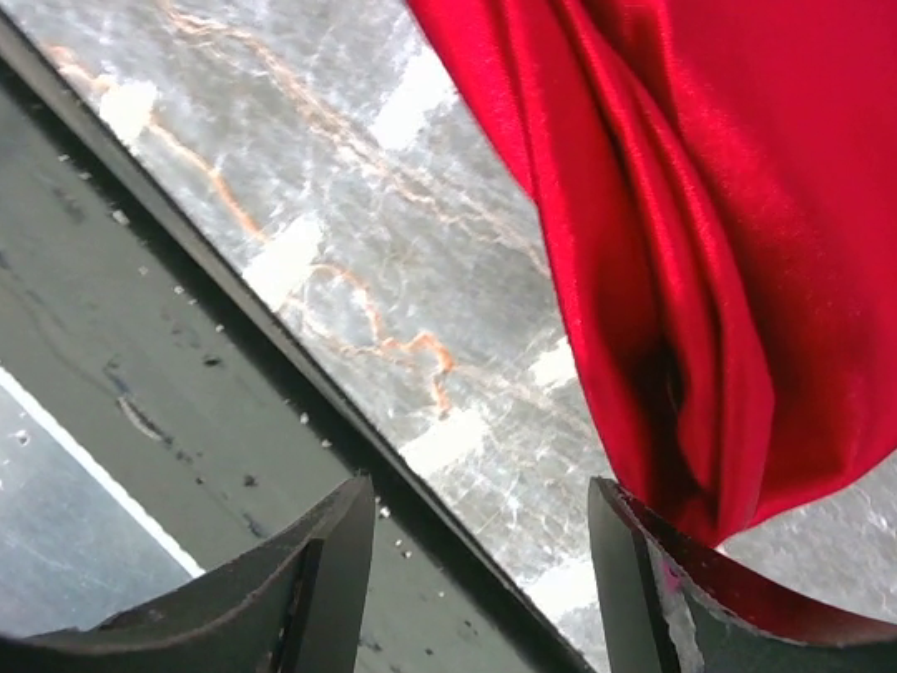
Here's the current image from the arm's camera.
The gap from the gripper tips to the red cloth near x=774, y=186 is around 8.9 centimeters.
